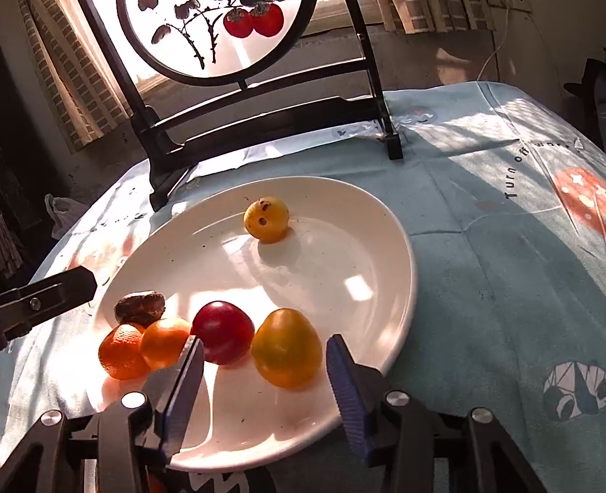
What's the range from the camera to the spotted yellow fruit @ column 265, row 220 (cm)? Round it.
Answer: about 25 cm
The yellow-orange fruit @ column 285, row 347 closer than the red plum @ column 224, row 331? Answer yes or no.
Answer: yes
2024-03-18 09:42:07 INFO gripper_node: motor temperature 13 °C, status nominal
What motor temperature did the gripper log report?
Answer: 13 °C
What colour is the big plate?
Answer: The plate is white.
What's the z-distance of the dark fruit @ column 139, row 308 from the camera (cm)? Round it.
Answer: about 19 cm
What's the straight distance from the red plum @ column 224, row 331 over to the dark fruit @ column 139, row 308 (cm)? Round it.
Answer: about 8 cm
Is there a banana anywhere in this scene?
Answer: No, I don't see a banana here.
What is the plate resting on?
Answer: A cloth-covered table.
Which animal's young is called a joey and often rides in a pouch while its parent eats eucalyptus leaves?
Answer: The koala.
